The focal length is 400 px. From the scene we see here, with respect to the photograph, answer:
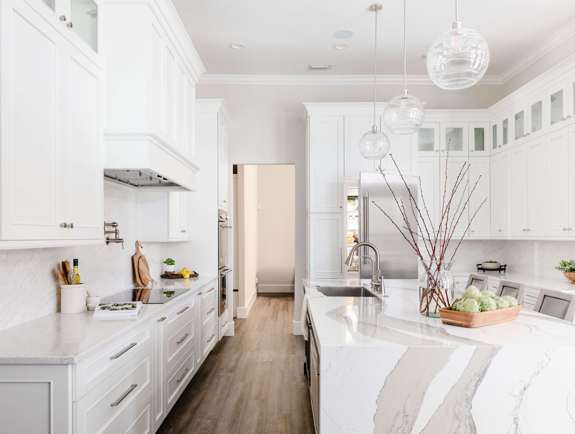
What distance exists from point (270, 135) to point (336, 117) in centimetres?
97

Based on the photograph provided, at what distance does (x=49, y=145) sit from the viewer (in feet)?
5.69

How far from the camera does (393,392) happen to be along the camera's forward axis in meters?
1.54

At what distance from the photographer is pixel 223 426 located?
269cm

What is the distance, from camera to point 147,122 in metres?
2.27

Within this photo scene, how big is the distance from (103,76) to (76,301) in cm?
128

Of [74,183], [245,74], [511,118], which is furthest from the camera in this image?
[245,74]

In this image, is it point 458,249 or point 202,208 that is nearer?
point 202,208

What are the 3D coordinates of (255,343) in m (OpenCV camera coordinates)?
(-0.37, 1.47, 4.68)

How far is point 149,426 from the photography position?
229 cm

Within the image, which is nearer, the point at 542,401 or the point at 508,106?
the point at 542,401

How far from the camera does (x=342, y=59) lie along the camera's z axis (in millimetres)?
4754

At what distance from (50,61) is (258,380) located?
9.42 feet

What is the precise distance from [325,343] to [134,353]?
1.09m

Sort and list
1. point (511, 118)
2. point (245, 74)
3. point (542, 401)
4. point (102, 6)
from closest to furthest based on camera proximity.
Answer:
point (542, 401) → point (102, 6) → point (511, 118) → point (245, 74)

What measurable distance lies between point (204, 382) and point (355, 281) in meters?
1.57

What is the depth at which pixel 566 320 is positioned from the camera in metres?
2.06

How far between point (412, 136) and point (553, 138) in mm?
1464

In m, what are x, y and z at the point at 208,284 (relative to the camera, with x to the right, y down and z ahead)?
(-0.78, 0.66, 3.96)

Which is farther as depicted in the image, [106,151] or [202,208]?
[202,208]

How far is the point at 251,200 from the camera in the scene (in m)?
7.08

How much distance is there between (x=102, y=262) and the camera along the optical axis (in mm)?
2877

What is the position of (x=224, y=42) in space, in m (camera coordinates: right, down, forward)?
(-0.68, -1.89, 4.35)
